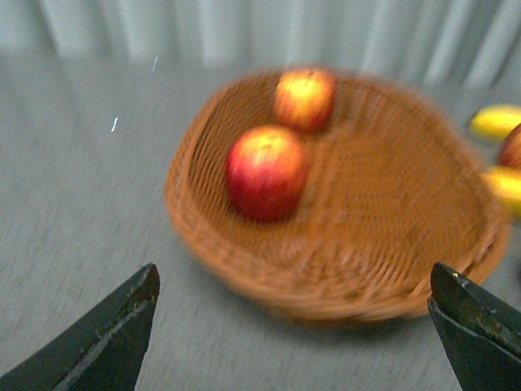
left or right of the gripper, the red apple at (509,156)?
right
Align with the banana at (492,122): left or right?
right
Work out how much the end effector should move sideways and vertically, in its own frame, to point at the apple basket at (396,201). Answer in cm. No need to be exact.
right: 12cm, then down: 8cm
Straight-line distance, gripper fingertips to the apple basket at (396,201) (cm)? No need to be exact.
23cm
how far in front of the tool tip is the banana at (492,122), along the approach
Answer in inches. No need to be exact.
13in
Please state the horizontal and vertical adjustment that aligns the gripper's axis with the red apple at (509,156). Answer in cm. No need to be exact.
right: 25cm, then down: 6cm
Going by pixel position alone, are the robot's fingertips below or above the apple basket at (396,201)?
below
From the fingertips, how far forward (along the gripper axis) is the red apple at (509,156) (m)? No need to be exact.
0.23m
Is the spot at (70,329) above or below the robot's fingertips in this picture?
below
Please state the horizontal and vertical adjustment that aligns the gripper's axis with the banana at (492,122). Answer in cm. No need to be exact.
right: 29cm, then down: 5cm
